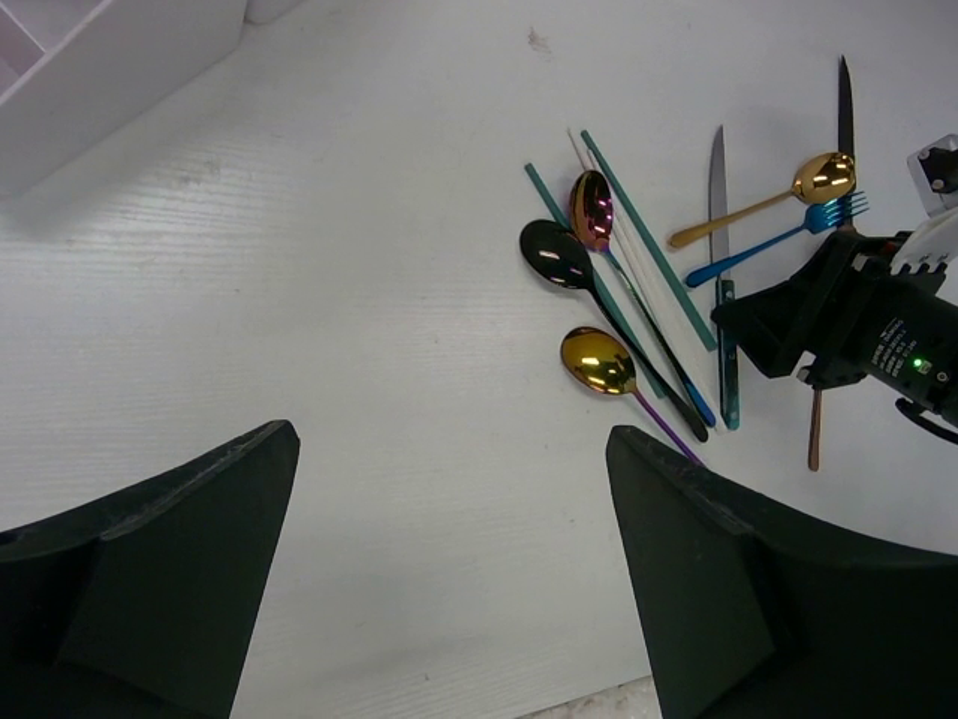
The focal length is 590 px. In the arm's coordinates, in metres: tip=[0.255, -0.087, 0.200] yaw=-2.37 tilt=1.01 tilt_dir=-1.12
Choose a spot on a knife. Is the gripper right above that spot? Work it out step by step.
Knife: pixel (716, 173)
Where the gripper would land: (308, 413)
Gap right in the picture ≈ 0.298 m
Gap up in the picture ≈ 0.182 m
Picture right, in the arm's axes = (cos(yaw), sin(yaw)) = (cos(-2.37), sin(-2.37)) = (-0.717, -0.697)
Picture up, in the arm's axes = (-sin(yaw), cos(yaw)) = (0.697, -0.717)
Move = gap right · picture right + gap up · picture up = 0.298 · (-0.717, -0.697) + 0.182 · (0.697, -0.717) = (-0.087, -0.338) m
Target = tip + move = (0.255, -0.087) + (-0.087, -0.338) = (0.168, -0.425) m
Distance to move = √((-0.087)² + (-0.338)²) = 0.349 m
Lined up (within 0.02 m)? 0.349 ≥ 0.02, so no
